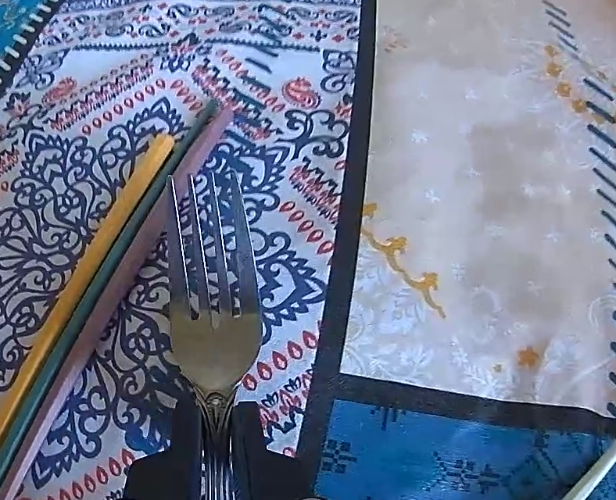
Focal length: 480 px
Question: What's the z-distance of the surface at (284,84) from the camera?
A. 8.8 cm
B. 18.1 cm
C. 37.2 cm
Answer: B

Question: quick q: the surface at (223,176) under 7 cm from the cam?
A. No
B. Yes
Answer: A

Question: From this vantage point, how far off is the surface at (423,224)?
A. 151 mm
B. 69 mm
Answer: A

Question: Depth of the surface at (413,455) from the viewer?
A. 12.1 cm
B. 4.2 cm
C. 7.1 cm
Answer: A

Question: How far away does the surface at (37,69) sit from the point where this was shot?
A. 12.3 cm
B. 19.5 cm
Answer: B

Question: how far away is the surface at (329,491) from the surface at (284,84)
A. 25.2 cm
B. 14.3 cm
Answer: B

